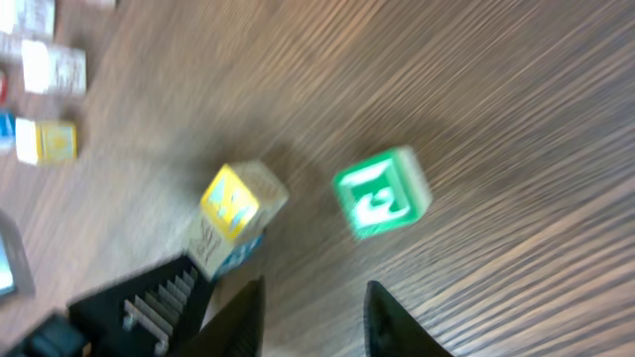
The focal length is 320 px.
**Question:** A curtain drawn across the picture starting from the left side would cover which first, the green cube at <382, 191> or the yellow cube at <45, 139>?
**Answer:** the yellow cube

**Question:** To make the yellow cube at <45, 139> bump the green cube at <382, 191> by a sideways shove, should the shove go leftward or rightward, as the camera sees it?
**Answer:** rightward

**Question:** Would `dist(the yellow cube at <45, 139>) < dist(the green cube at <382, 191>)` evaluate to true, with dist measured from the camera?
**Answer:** no

